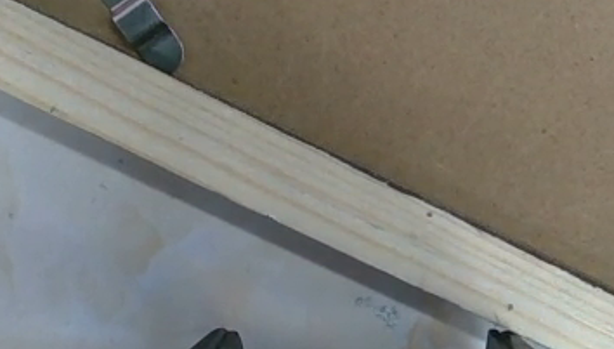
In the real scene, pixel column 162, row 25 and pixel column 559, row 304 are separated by 9 cm, point to point.
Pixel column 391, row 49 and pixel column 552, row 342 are 6 cm apart.
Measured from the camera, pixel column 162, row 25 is 14 cm away.
